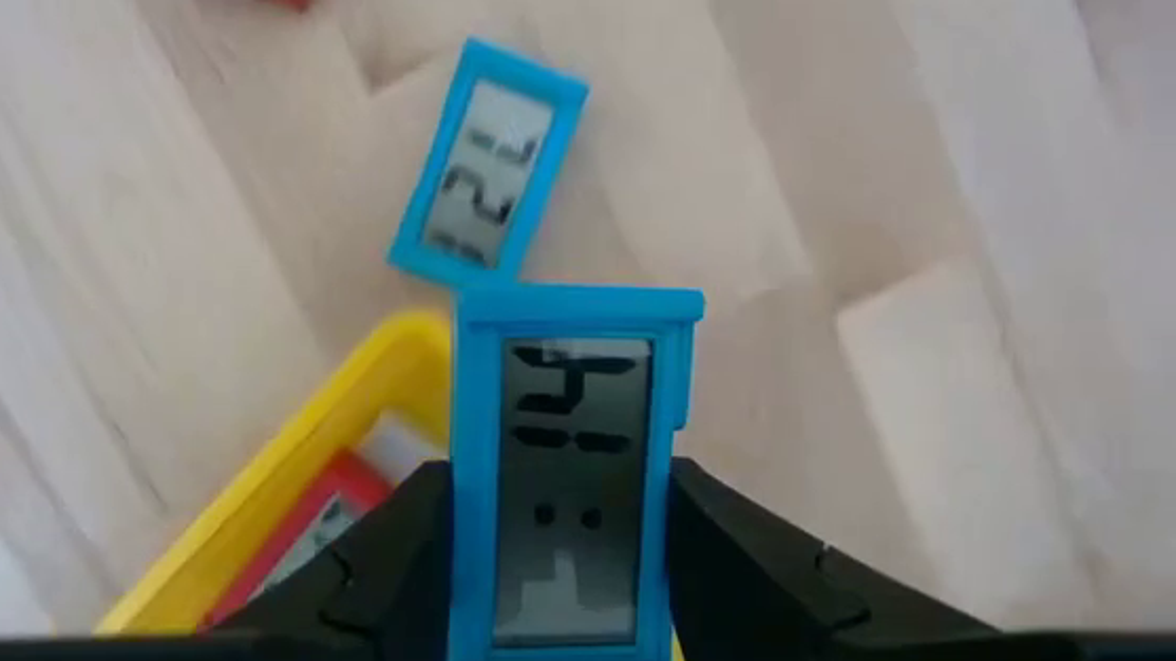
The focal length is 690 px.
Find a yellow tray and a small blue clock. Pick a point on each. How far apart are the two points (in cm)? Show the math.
Yellow tray: pixel (197, 573), depth ≈ 16.3 cm
Small blue clock: pixel (511, 104), depth ≈ 18.1 cm
Offset in the image plane ≈ 14.0 cm
Depth offset = 18.1 − 16.3 = 1.8 cm
Straight-line distance = √(offset in the image plane² + depth offset²) = √(14.0² + 1.8²) = 14.1 cm
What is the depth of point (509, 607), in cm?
9.7
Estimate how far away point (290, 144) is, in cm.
19.3
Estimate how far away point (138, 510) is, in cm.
21.0
